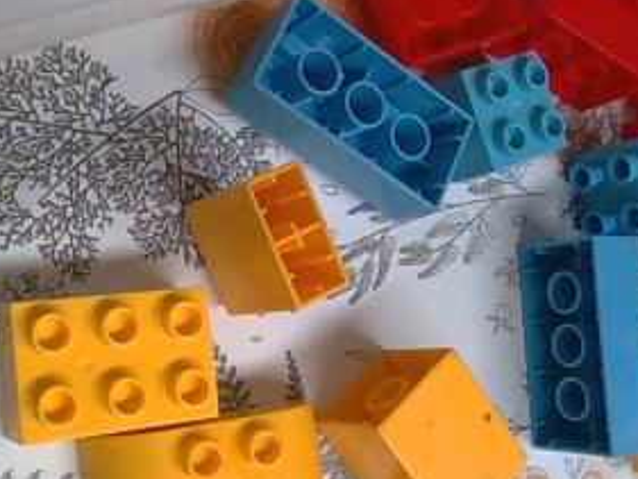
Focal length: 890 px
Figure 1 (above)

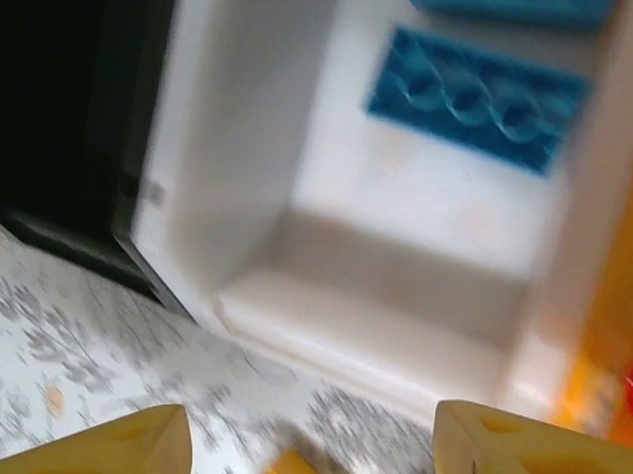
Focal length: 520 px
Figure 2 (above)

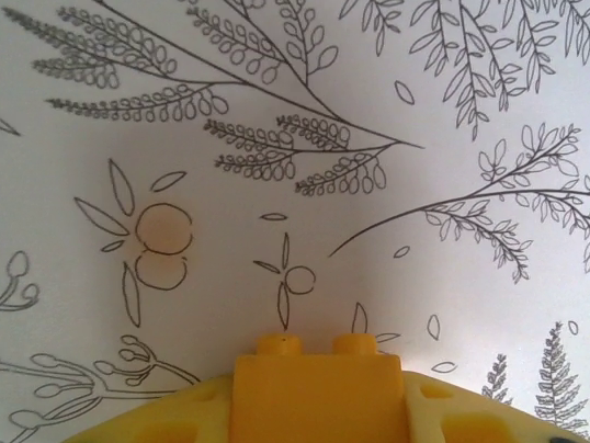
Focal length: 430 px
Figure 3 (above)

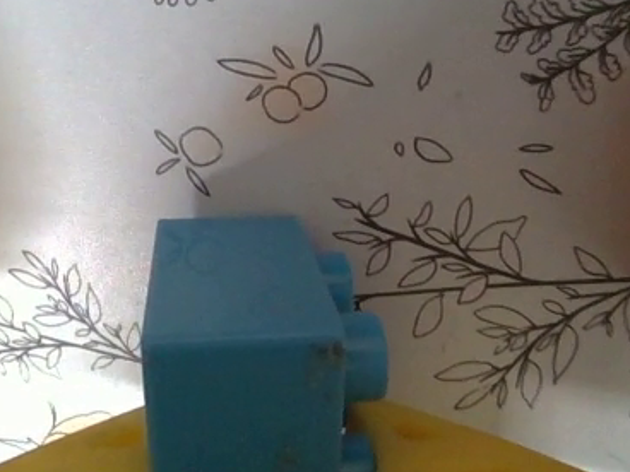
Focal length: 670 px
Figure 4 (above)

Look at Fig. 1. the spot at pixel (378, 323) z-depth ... 26.1 cm
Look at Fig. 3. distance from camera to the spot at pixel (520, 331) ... 10.7 cm
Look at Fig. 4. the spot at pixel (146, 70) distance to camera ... 8.7 cm
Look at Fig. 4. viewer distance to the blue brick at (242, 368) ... 6.4 cm
